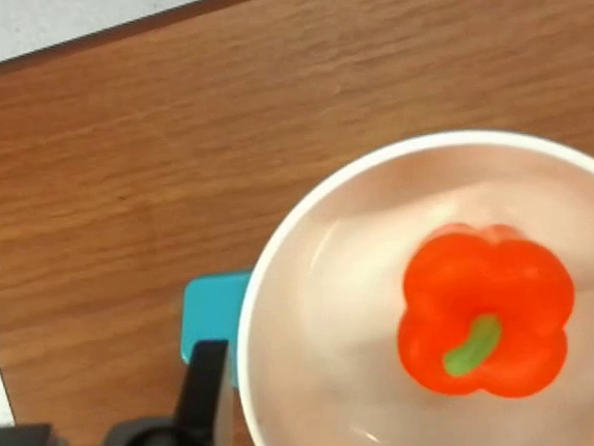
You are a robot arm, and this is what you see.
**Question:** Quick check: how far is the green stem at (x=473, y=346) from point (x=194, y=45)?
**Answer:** about 148 mm

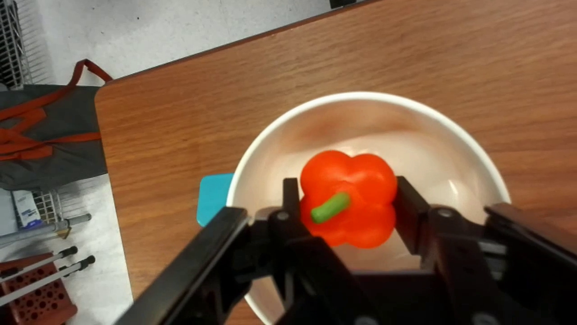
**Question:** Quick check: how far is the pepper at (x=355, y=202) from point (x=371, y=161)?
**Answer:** about 21 mm

